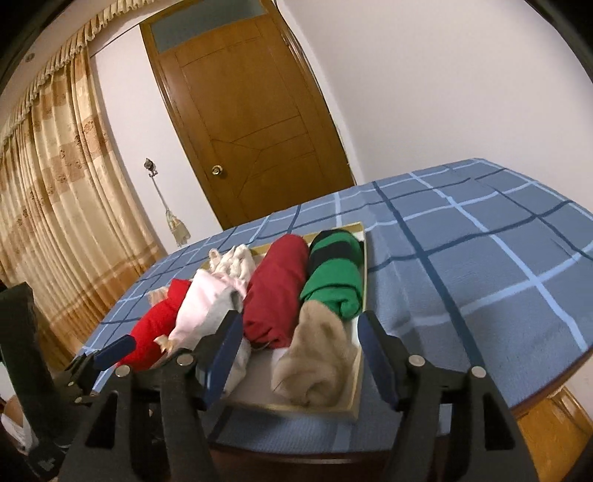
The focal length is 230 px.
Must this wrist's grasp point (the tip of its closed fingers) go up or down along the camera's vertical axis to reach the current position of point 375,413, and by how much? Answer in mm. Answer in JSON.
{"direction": "down", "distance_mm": 67}

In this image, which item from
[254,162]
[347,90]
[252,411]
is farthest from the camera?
[254,162]

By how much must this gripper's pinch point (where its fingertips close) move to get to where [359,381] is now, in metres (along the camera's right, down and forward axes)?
(0.039, 0.046, 0.001)

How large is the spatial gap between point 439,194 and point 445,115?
382 mm

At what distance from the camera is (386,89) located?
2.215 feet

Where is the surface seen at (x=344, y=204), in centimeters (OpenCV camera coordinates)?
(9.7, -11.0, 47.2)

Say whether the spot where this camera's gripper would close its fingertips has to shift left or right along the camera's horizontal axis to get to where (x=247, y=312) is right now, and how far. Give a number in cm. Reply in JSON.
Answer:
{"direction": "left", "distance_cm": 4.5}

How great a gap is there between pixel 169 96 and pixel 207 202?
0.72 metres

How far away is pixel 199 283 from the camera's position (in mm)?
228

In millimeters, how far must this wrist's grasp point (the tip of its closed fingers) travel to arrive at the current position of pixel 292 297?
78

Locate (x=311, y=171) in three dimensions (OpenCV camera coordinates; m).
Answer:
(0.072, -0.503, 1.297)

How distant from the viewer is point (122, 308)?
1.557ft

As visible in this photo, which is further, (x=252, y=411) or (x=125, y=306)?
(x=125, y=306)

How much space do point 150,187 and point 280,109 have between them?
2.917ft

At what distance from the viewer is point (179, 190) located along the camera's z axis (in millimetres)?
1173

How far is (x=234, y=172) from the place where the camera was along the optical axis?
121.0 cm

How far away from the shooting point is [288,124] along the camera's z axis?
115.9cm

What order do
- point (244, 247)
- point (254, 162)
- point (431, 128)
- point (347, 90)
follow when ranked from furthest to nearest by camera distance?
1. point (254, 162)
2. point (347, 90)
3. point (431, 128)
4. point (244, 247)

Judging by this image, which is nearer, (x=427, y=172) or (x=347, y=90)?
(x=427, y=172)

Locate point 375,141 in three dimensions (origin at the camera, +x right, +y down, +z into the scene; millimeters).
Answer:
(382, -565, 985)

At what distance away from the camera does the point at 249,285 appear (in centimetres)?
22.8

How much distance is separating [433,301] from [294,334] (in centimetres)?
12.5

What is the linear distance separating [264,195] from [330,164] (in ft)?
1.47

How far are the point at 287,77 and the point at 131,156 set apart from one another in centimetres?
104.5

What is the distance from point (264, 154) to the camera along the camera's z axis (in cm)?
120.3

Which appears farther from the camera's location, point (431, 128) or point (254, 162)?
point (254, 162)

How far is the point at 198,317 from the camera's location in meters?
0.21
